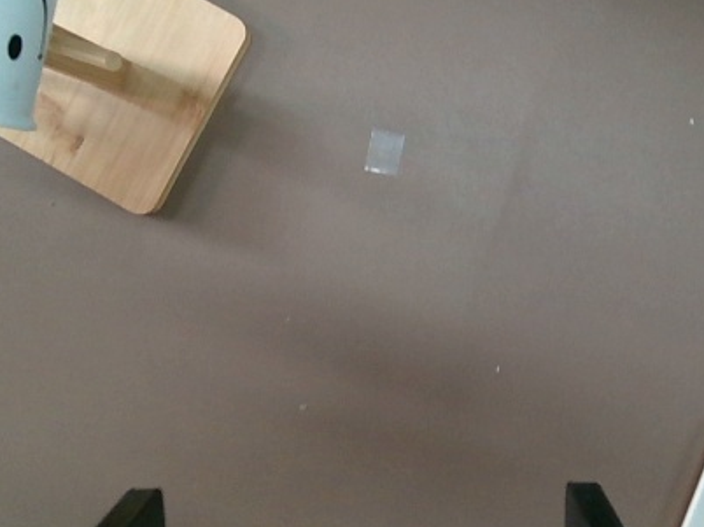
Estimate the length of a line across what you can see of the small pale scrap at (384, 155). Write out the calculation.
Real size ≈ 3.1 cm
Opposite edges: (381, 174), (389, 131)
Apparent size = √((389 - 381)² + (174 - 131)²) = 44 px
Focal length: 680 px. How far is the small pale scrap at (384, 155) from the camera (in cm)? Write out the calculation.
Depth = focal length × real size / apparent size = 680 × 3.1 / 44 = 47.9 cm
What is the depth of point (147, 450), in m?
0.502
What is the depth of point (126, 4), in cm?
48.2
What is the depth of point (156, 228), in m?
0.498
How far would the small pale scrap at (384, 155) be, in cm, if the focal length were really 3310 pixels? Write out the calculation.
Depth = focal length × real size / apparent size = 3310 × 3.1 / 44 = 233.2 cm
